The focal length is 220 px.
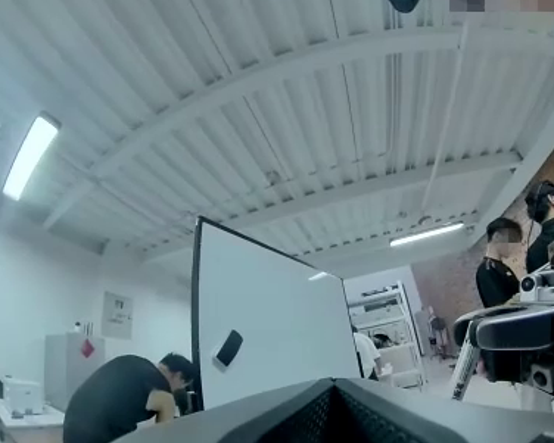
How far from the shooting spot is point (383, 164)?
2336 millimetres

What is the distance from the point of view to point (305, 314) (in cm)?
108.8

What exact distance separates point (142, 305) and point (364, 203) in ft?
12.339

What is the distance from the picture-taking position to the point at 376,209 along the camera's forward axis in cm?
308.8

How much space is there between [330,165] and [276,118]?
2.630 feet

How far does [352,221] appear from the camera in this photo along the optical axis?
3.337 meters

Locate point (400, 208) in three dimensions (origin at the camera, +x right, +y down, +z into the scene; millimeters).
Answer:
(1830, -256, 3045)

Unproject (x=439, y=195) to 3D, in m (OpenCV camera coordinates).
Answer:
(2.370, -0.493, 2.770)

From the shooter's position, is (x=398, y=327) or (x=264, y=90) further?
(x=398, y=327)

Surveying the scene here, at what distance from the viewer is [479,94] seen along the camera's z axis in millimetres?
1466

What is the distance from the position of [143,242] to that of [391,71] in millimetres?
3803

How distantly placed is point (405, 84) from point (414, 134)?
603 millimetres

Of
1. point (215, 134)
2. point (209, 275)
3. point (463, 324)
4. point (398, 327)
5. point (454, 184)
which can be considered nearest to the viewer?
point (463, 324)

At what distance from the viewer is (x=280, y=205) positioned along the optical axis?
113.39 inches

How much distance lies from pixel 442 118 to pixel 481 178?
1.516 metres

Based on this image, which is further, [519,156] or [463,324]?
[519,156]

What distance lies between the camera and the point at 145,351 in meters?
2.982

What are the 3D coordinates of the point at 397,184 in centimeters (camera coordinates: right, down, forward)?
(137.4, -47.9, 237.4)

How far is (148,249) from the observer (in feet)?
11.931

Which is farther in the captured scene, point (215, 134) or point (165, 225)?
point (165, 225)

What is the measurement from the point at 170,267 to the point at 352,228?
3.363 meters

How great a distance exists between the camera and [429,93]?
62.12 inches

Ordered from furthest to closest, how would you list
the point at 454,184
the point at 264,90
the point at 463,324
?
the point at 454,184
the point at 264,90
the point at 463,324
